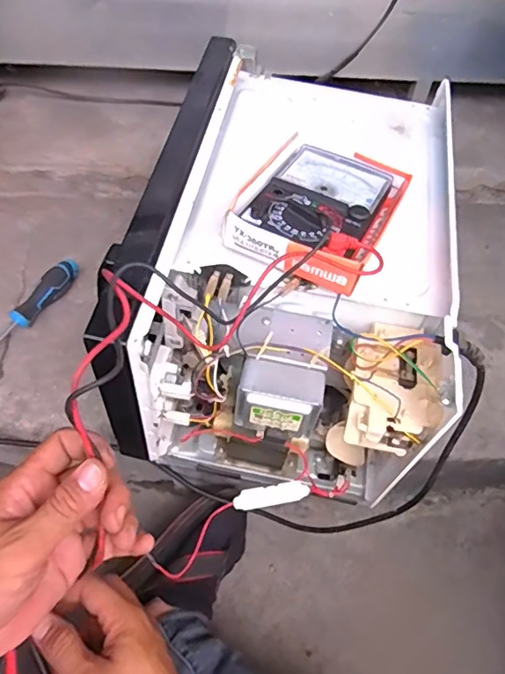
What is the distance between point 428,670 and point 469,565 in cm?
16.4

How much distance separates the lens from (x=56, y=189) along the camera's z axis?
817mm

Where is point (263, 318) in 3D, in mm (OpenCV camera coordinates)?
(10, -16, 474)

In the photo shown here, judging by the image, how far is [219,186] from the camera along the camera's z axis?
1.776ft

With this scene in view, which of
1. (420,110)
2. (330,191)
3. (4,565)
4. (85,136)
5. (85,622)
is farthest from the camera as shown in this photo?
(85,136)

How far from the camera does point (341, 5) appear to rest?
2.617 ft

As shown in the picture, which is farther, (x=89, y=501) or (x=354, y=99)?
(x=354, y=99)

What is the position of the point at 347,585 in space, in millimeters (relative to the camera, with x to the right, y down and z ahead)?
(135, 352, 759)

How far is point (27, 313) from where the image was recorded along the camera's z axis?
70.0cm

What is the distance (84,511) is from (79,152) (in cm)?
63.5

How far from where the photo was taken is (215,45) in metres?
0.640

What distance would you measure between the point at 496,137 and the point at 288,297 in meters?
0.635

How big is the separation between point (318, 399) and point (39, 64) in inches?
29.65

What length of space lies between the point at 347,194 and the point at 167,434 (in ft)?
1.078

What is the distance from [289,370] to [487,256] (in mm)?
539

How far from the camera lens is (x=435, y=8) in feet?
2.690

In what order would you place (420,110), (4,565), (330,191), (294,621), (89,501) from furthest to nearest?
(294,621) > (420,110) > (330,191) > (89,501) > (4,565)

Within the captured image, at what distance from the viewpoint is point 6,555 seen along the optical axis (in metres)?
0.287

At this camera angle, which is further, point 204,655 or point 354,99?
point 354,99

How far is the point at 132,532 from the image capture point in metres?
0.325

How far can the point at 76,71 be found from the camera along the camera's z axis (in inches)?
34.31

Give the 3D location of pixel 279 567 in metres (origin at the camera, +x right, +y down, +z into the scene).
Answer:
(0.038, 0.327, 0.759)

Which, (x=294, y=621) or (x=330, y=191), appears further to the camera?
(x=294, y=621)
